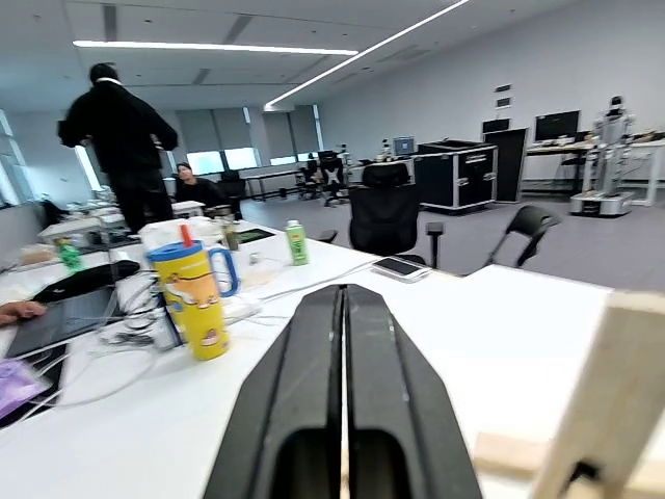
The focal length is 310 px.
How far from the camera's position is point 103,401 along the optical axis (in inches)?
17.25

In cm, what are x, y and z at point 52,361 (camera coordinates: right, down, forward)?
(-50.5, 15.7, 55.2)

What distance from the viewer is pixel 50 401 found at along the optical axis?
44.9 cm

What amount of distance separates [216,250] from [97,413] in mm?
349

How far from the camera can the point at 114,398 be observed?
0.443 metres

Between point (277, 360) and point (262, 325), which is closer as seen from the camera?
point (277, 360)

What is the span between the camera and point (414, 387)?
2.39 inches

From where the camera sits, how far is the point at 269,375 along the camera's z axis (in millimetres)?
65

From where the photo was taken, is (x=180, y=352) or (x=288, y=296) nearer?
(x=180, y=352)

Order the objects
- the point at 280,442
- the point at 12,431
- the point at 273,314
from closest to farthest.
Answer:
the point at 280,442 → the point at 12,431 → the point at 273,314

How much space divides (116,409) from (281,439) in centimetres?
49.1

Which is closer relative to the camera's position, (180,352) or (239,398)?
(239,398)

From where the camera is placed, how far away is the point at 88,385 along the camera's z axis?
0.479 m

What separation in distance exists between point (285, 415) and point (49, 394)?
60.7cm

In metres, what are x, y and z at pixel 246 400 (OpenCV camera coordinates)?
(-0.018, 0.025, 0.062)

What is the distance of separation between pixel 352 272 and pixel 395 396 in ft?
2.357

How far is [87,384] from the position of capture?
0.483m

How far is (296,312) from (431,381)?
0.035 m

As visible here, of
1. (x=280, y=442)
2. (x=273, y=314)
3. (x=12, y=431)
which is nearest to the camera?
(x=280, y=442)

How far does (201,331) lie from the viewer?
48.1cm

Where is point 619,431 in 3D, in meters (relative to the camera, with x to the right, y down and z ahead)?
(0.111, 0.064, 0.123)

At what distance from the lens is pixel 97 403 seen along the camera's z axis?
43.5 cm
